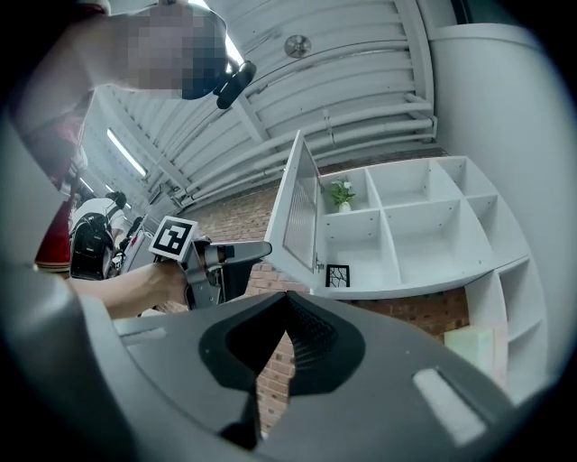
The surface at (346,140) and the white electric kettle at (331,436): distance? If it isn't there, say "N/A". N/A
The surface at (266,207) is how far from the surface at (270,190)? Around 269 millimeters, point to point.
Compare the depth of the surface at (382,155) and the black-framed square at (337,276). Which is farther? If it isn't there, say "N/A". I'd go with the surface at (382,155).
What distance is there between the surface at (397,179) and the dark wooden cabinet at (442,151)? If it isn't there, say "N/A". N/A
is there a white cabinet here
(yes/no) Yes.
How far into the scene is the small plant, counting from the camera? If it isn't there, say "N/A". The depth is 762 millimeters.
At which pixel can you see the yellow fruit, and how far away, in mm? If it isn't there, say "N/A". N/A
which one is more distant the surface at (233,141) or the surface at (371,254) The farther one is the surface at (233,141).
